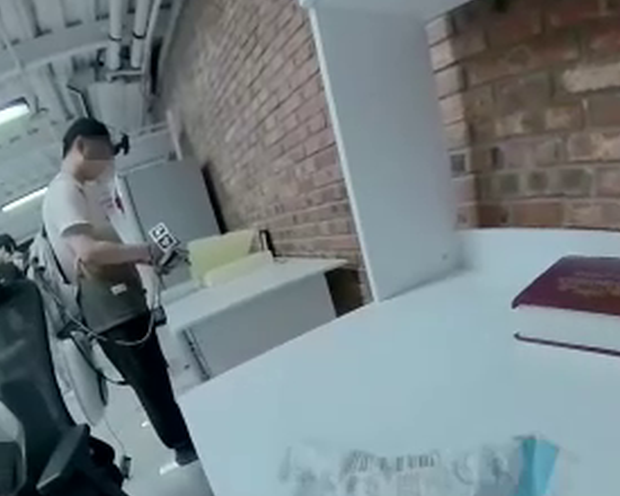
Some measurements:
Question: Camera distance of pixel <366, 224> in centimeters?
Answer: I'd estimate 58.8cm.

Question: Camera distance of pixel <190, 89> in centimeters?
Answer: I'd estimate 244.3cm.

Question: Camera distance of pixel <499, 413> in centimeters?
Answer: I'd estimate 22.3cm.

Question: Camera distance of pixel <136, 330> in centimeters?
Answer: I'd estimate 141.1cm.

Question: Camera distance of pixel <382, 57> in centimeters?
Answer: I'd estimate 59.6cm.

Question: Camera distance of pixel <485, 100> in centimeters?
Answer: I'd estimate 63.2cm.

